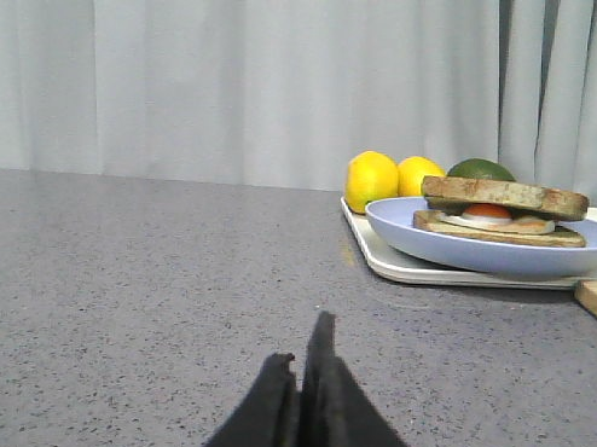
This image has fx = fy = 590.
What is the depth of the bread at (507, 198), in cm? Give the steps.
Actual size: about 13.7 cm
Edges: (424, 192), (587, 204)
Size in the image = sqrt((587 - 424)^2 + (204 - 192)^2) = 163 px
Depth = focal length * actual size / size in the image = 590 * 13.7 / 163 = 49.6 cm
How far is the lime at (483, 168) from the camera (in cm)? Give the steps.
Actual size: about 6.1 cm
Edges: (453, 166), (508, 171)
Size in the image = sqrt((508 - 453)^2 + (171 - 166)^2) = 55 px
Depth = focal length * actual size / size in the image = 590 * 6.1 / 55 = 65.4 cm
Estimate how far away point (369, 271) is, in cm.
50.3
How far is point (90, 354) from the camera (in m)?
0.335
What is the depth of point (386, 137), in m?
0.777
